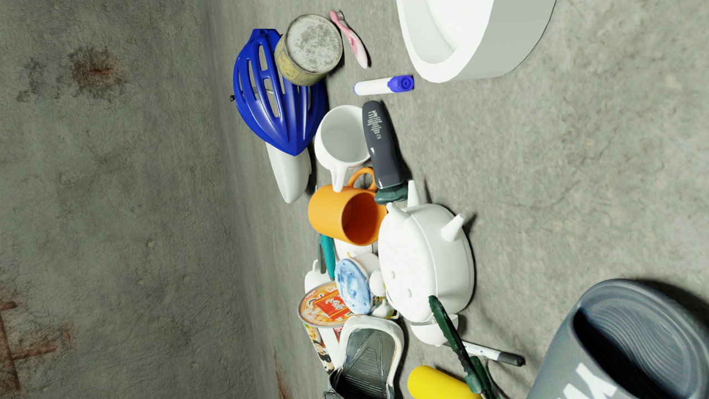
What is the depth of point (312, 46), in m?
0.74
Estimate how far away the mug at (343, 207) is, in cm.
72.7
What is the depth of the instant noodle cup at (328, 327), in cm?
82.2
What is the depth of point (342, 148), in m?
0.67
